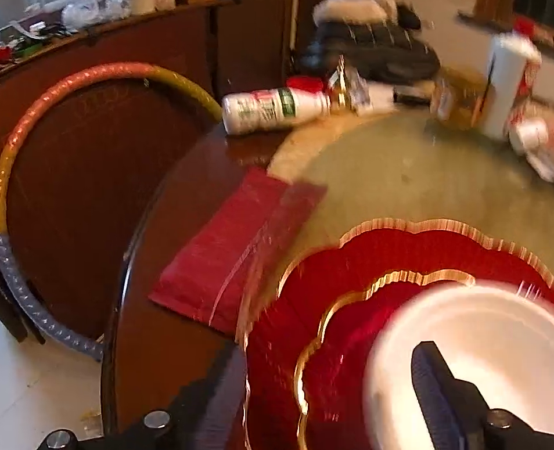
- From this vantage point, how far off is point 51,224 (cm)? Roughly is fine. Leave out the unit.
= 87
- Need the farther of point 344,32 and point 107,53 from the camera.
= point 107,53
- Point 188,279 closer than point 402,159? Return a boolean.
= true
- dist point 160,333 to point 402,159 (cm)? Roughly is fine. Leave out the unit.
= 33
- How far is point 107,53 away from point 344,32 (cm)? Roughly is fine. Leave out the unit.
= 72
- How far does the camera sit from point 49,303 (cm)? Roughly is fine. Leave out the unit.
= 90
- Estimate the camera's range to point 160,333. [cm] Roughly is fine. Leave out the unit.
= 24
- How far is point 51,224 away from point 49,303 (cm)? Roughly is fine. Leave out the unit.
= 24
